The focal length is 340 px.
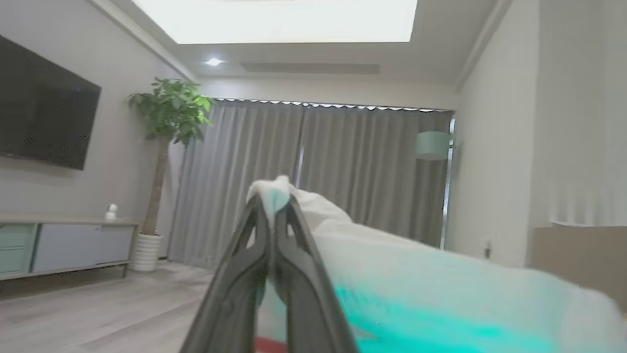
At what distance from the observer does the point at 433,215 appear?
11.432 ft

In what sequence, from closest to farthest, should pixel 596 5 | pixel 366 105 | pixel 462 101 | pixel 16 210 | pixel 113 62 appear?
pixel 596 5 < pixel 16 210 < pixel 113 62 < pixel 462 101 < pixel 366 105

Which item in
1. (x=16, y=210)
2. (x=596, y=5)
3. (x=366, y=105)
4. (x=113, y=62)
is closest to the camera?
(x=596, y=5)

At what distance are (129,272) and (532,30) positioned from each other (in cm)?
342.2

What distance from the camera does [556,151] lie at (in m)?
1.61

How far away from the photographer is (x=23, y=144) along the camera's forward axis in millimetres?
2004

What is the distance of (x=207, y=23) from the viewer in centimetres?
318.4

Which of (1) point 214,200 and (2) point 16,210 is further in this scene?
(1) point 214,200

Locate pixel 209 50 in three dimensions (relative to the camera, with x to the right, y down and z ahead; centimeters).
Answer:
(-109.9, -134.0, 351.9)

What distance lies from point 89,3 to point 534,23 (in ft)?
9.88

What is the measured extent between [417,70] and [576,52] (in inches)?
72.24

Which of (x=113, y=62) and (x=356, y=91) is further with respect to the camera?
(x=356, y=91)

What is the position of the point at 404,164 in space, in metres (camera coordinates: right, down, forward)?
(0.905, -0.122, 3.615)

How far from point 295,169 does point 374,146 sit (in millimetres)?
873

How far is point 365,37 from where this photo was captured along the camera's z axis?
2.97 m

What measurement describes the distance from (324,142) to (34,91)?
264.2cm

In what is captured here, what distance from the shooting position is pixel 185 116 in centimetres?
322.8

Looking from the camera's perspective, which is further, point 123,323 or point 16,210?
point 16,210

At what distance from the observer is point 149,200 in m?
3.36

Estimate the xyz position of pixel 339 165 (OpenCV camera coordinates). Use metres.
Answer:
(0.269, -0.121, 3.722)

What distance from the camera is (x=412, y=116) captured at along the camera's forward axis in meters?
3.68

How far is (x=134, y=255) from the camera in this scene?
2911 mm

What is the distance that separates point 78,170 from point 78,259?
2.296ft
